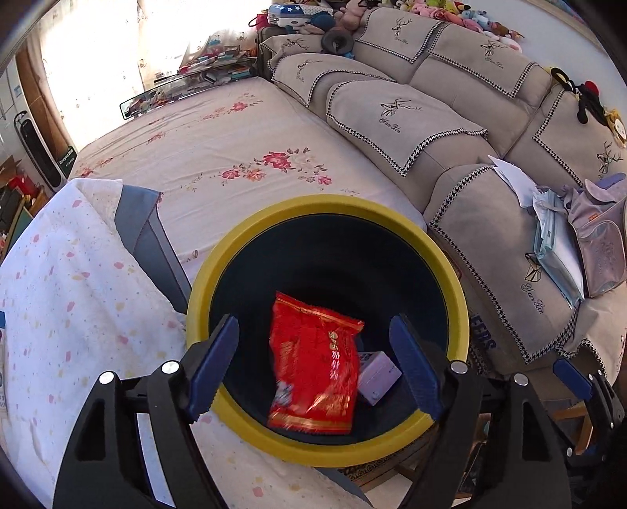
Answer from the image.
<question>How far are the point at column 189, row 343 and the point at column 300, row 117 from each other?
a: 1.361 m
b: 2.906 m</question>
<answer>a: 1.361 m</answer>
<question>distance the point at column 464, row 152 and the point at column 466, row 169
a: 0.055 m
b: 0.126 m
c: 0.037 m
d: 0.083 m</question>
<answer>b: 0.126 m</answer>
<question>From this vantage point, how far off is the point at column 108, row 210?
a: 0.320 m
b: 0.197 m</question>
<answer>b: 0.197 m</answer>
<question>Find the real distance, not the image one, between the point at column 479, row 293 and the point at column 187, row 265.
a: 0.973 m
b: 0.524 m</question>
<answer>a: 0.973 m</answer>
